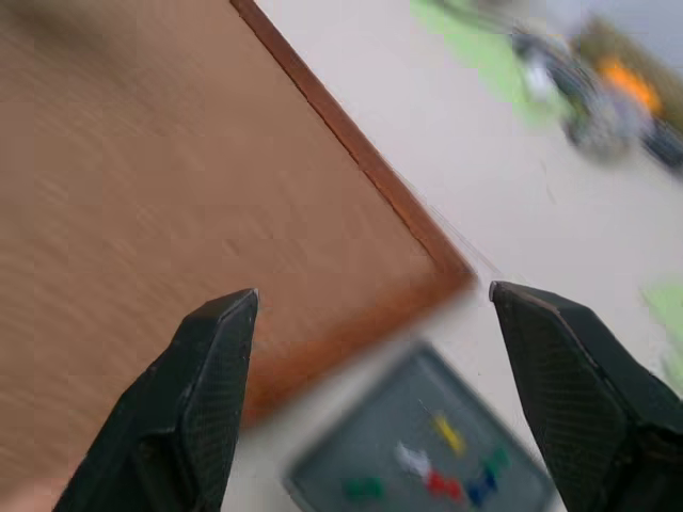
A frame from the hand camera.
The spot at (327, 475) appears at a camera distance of 162 mm.
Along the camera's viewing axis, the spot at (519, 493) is 180 mm out.
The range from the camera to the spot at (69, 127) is 203 mm.
